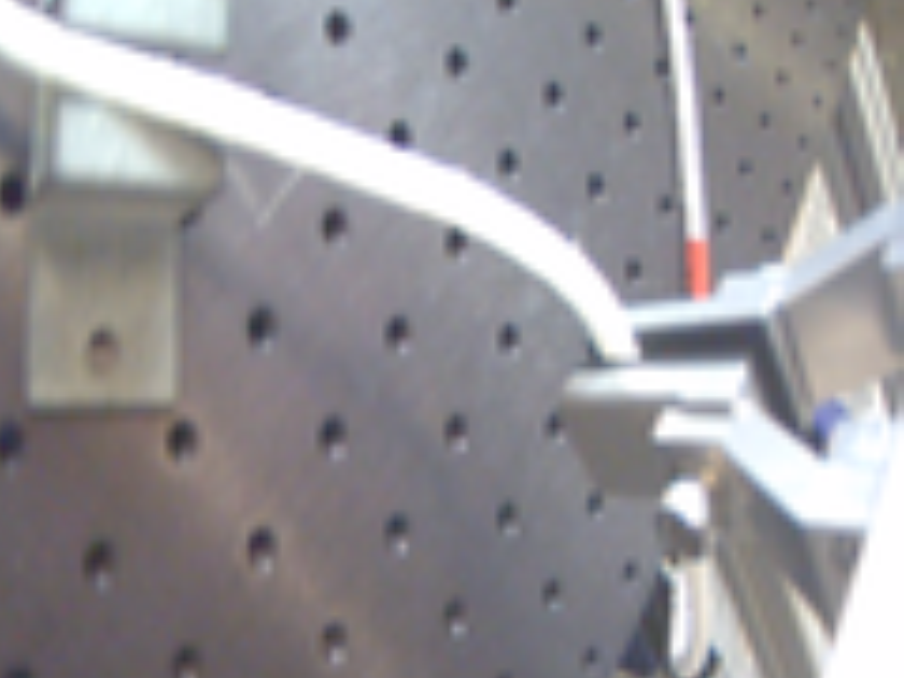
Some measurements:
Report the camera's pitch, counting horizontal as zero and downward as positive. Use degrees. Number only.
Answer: 51
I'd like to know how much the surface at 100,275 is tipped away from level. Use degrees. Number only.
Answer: 0
